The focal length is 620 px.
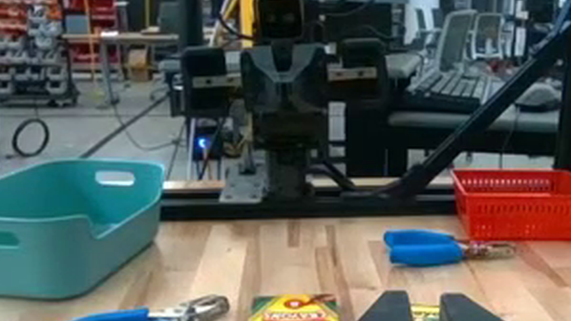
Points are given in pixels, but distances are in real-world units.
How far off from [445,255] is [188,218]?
291 mm

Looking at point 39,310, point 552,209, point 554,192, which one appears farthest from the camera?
point 554,192

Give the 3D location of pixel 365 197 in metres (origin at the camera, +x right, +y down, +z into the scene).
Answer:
(0.096, 0.045, 0.728)

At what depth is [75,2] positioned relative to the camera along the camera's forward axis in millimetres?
4011

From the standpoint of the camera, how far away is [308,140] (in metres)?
0.725

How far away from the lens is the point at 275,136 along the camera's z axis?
2.350ft

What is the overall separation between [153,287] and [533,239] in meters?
0.390

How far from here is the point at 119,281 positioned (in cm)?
54.6

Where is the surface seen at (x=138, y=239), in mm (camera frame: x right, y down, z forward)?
(-133, 74, 586)

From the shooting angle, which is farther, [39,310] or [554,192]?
[554,192]

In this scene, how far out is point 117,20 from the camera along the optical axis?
13.107 feet

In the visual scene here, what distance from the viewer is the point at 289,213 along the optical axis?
0.713m

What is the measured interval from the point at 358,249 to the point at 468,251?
0.108m

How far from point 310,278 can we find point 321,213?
189 mm

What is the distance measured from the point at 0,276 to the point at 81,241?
2.66 inches

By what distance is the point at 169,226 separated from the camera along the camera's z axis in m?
0.663

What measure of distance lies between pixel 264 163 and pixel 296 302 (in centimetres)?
30.8

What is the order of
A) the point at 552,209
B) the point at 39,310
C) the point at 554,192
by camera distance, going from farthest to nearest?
the point at 554,192, the point at 552,209, the point at 39,310

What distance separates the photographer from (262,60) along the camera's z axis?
615mm

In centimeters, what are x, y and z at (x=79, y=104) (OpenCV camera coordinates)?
(-129.7, -34.9, 419.5)

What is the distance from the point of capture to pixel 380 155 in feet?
3.790
